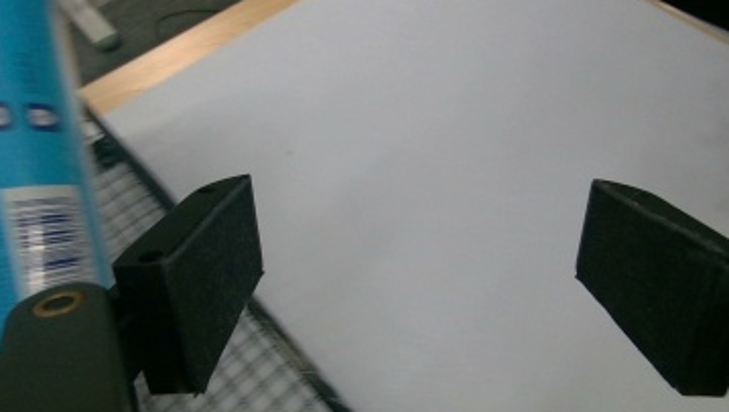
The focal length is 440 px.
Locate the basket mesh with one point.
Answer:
[254,398]

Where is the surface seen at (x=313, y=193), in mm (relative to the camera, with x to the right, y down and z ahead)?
(-35, -8, 310)

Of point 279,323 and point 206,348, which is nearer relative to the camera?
point 206,348

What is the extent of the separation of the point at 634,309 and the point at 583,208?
0.238m

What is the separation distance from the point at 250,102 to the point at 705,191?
1.140ft

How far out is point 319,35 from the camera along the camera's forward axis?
387 mm

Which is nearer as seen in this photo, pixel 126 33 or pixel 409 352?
pixel 409 352

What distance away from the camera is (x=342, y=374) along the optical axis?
9.85 inches

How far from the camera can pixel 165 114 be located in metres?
0.346

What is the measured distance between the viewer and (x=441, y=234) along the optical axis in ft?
0.961

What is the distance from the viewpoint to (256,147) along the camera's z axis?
0.330 meters

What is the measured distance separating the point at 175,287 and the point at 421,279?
0.718 ft

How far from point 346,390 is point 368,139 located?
17.7cm

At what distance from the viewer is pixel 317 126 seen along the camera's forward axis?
13.32 inches

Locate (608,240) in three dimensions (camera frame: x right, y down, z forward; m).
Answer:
(0.053, 0.008, 0.093)

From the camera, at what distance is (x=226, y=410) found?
0.242 metres

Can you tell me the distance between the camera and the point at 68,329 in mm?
65

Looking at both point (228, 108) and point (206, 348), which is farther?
point (228, 108)

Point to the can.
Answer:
(11, 124)
